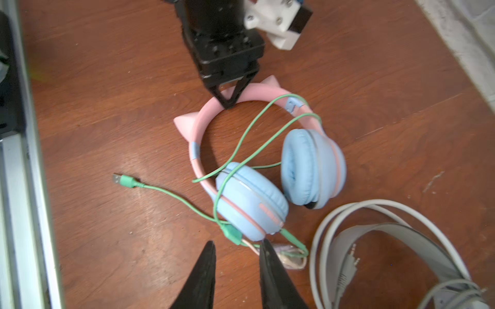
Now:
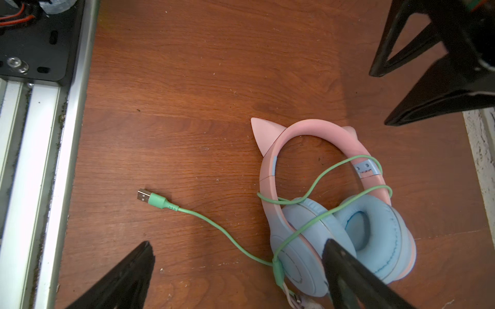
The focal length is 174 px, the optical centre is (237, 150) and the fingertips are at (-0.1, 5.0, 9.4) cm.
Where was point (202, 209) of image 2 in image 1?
[151, 178]
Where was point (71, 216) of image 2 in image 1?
[53, 217]
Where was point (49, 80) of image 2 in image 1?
[9, 131]
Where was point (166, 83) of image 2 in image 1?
[93, 96]
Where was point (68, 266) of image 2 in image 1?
[64, 250]
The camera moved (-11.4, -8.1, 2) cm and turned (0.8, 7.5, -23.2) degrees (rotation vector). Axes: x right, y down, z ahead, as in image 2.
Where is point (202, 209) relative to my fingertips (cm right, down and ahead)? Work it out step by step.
Same point in image 1: (151, 178)
Lens distortion: small
Without the rotation = (151, 178) rotated by (-0.8, -7.5, 23.2) degrees = (116, 139)
Parallax in x = 116 - 202 = -86 px
Pixels from centre = 116 - 237 = -121 px
Depth = (focal length * move right - pixels from centre * move ahead) / parallax = (174 * (-11.4) - (-121) * 2) / (-86) = (-1983.6 - (-242)) / (-86) = -1741.6 / (-86) = 20.3 cm
Right of the camera: about -4.1 cm
Down from the camera: about 6.5 cm
From the fingertips = (right, down, depth) - fingertips = (-4.1, 6.5, 20.3) - (-0.1, 5.0, 9.4) = (-4.0, 1.5, 10.9) cm
Between the fingers? no
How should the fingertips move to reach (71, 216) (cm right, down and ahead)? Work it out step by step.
Same point in image 1: (53, 217)
Lens distortion: small
Without the rotation = (53, 217) rotated by (-0.8, -7.5, 23.2) degrees = (-19, 135)
Parallax in x = -19 - 71 = -90 px
Pixels from centre = -19 - 237 = -256 px
Depth = (focal length * move right - pixels from centre * move ahead) / parallax = (174 * (-11.4) - (-256) * 2) / (-90) = (-1983.6 - (-512)) / (-90) = -1471.6 / (-90) = 16.4 cm
Right of the camera: about -15.7 cm
Down from the camera: about 5.8 cm
From the fingertips = (right, down, depth) - fingertips = (-15.7, 5.8, 16.4) - (-0.1, 5.0, 9.4) = (-15.6, 0.8, 7.0) cm
Between the fingers? no
